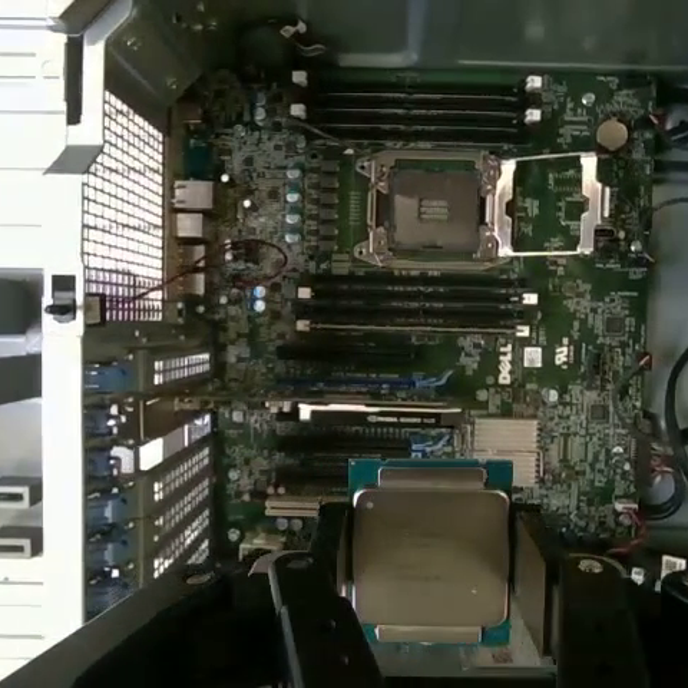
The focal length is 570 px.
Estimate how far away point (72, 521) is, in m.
0.231
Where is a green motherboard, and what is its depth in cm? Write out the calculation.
Location: (429, 293)
Opposite edges: (209, 315), (646, 300)
Size in the image = √((646 − 209)² + (315 − 300)²) = 437 px
Real size ≈ 28.8 cm
Depth = focal length × real size / size in the image = 570 × 28.8 / 437 = 37.6 cm
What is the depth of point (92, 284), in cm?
24.2
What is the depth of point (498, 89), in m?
0.363
